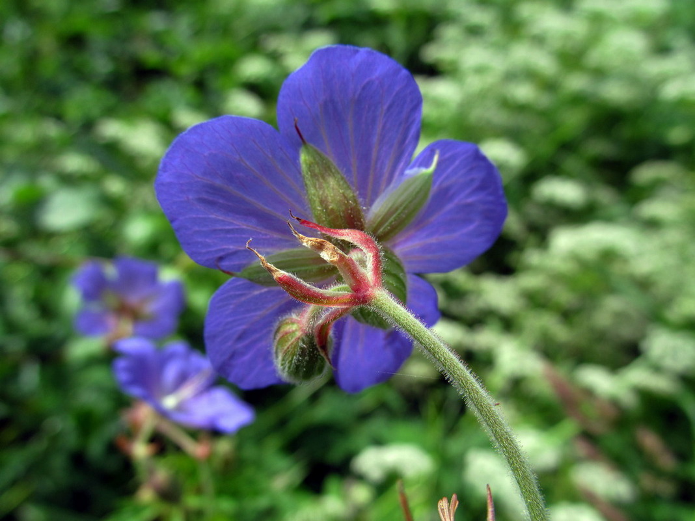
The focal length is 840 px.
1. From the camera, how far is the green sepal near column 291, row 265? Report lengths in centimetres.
9.0
